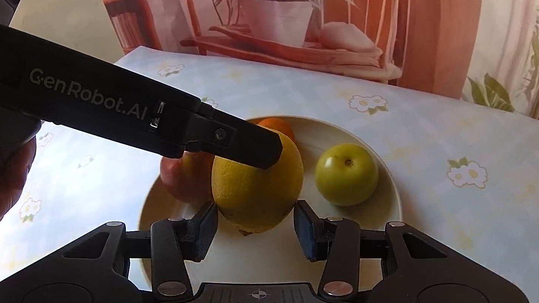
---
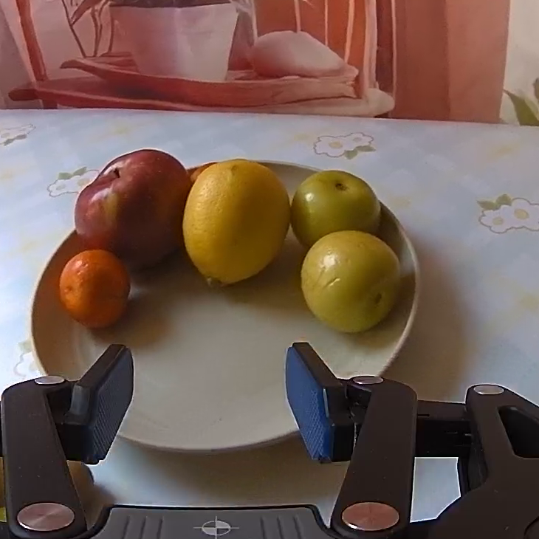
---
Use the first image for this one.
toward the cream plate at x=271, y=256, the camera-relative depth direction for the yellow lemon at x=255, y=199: farther
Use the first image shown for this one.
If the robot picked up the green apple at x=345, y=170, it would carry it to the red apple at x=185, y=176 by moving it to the left in the frame.
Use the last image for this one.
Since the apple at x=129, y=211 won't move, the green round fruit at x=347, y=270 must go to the left in the image to meet it.
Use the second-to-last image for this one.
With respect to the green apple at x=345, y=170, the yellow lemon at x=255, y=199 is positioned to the left in the frame.
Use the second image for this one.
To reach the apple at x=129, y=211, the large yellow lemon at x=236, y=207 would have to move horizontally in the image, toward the left.
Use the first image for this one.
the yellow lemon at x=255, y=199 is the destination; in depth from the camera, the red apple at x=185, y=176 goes closer
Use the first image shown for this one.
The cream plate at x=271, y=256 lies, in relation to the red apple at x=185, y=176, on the right side of it in the image.
